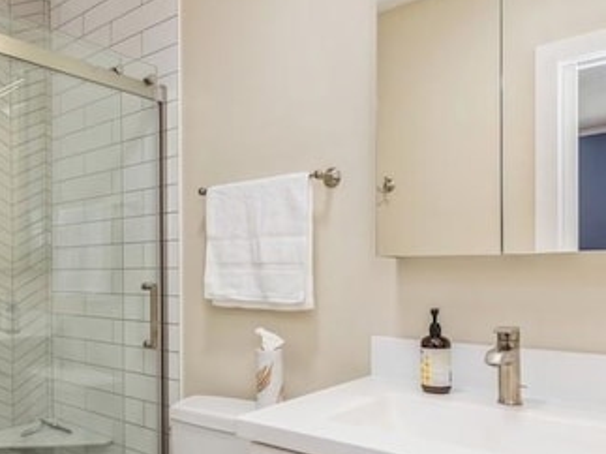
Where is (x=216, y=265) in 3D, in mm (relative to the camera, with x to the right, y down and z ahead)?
(-283, 126, 1744)

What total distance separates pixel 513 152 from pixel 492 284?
0.30 meters

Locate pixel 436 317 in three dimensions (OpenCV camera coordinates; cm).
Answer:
(31, 22, 137)

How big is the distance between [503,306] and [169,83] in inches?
53.6

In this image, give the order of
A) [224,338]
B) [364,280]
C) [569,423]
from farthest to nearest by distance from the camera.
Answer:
[224,338] → [364,280] → [569,423]

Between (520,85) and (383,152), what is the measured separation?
1.10 ft

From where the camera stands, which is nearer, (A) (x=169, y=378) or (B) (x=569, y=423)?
(B) (x=569, y=423)

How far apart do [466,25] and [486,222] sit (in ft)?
1.53

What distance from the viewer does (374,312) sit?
1489 mm

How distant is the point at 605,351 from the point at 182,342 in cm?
126

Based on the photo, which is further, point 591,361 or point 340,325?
point 340,325

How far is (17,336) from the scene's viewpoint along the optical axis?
5.27 feet

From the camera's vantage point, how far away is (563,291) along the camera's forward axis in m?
1.26

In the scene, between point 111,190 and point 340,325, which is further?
point 111,190

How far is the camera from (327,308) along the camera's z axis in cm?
157

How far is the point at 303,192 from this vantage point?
1586mm

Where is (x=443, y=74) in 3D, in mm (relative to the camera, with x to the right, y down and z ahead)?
(324, -359, 1419)

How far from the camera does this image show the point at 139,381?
75.2 inches

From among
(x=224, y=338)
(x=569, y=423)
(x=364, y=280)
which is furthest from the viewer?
(x=224, y=338)

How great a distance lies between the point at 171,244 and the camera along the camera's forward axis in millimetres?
1979

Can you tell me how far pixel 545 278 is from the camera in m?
1.28

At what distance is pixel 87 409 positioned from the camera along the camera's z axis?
1794mm

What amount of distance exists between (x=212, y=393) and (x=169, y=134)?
94 centimetres
